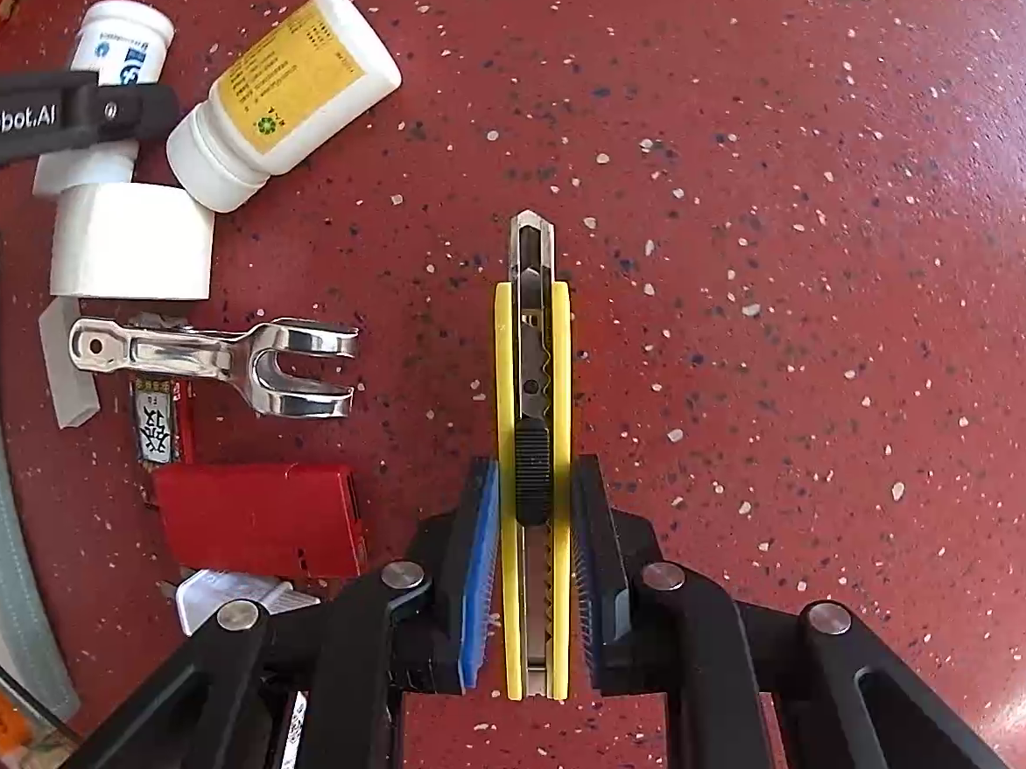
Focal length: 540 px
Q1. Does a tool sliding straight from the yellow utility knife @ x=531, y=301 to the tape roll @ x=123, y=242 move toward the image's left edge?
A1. yes

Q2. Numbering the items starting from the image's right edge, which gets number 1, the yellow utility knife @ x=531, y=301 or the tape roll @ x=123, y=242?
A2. the yellow utility knife

